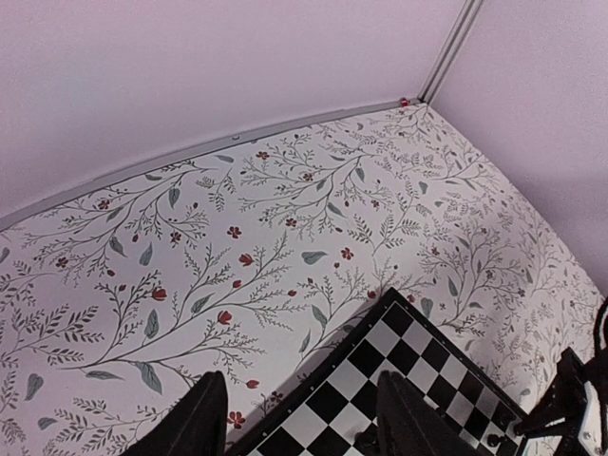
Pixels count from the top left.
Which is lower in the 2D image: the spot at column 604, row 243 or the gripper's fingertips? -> the gripper's fingertips
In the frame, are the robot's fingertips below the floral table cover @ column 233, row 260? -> yes
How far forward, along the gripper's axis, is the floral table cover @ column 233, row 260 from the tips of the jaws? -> roughly 9.7 inches
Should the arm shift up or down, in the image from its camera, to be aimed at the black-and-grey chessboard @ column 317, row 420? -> down
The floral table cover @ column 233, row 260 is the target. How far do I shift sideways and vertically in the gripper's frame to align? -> left by 3.1 inches, down by 4.2 inches
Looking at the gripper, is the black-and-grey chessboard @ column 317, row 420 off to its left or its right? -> right
